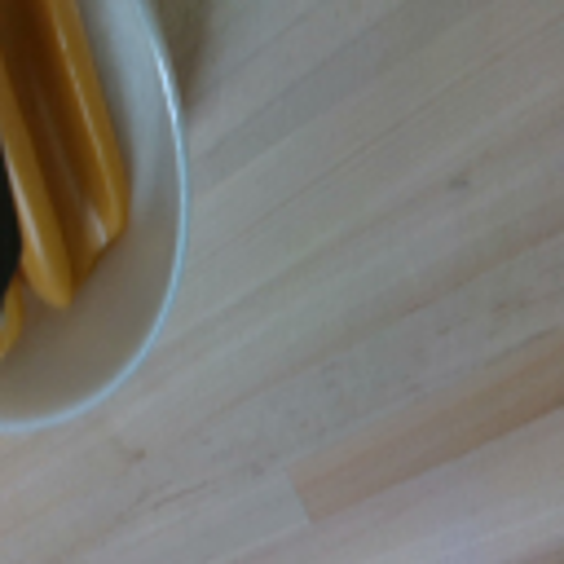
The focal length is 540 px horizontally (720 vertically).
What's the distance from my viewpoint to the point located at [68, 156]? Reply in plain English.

Maybe 6.2 inches.

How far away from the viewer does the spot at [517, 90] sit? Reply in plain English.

It's roughly 6.6 inches from the lens.

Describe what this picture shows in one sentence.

A white, rounded dish holding shiny yellow-orange objects sits at the left edge of a pale wooden surface made of joined strips.

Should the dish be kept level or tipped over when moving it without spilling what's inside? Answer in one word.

Level

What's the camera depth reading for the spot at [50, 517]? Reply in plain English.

Its depth is about 10.1 inches.

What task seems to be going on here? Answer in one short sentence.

It may be picking up or placing items in a dish, but the view doesn't make the task certain.

